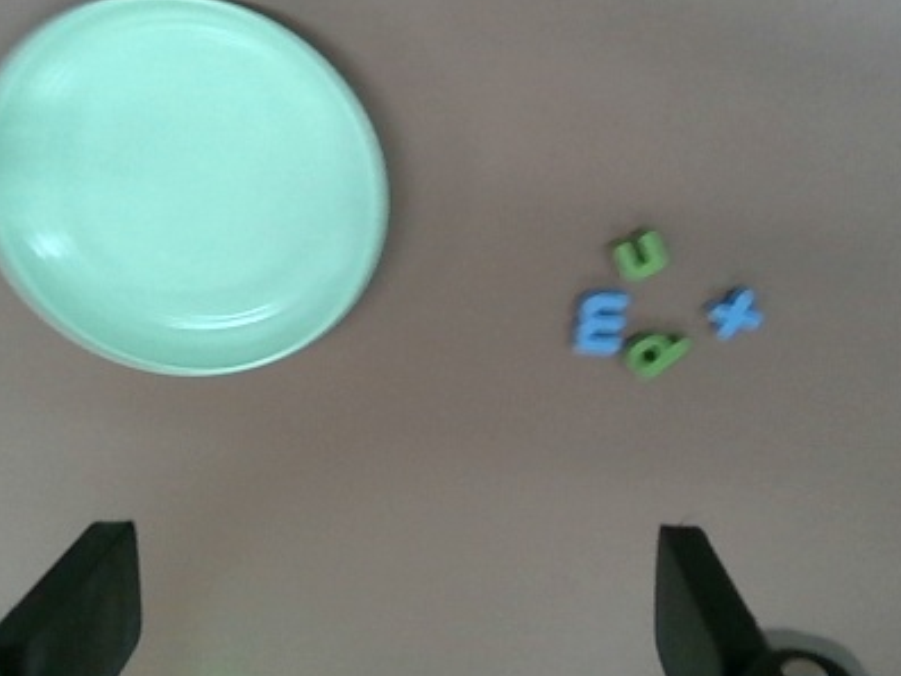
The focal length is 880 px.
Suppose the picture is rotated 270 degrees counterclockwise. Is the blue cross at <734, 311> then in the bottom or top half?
Bottom.
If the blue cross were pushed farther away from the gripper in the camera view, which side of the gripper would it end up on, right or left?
Right.
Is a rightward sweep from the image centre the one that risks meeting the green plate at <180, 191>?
No.
